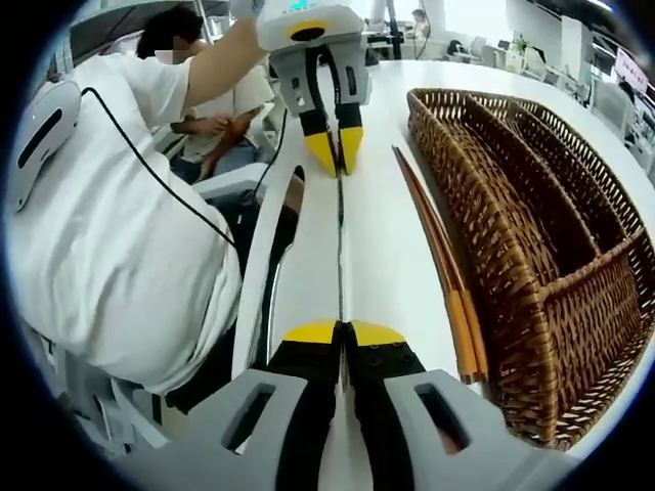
distance pixel column 275, row 320 to pixel column 211, row 338 (cm) = 16.5
deeper object, pixel column 508, row 275 vs pixel column 211, row 338 = pixel column 211, row 338
distance from camera to pixel column 292, row 133 (cm) = 28.5
nearer to lens (pixel column 489, row 137 / pixel column 441, row 133) = pixel column 441, row 133
pixel column 394, row 88 depth (cm) = 35.9
pixel column 394, row 88 distance from pixel column 292, row 133 (cm) = 24.2
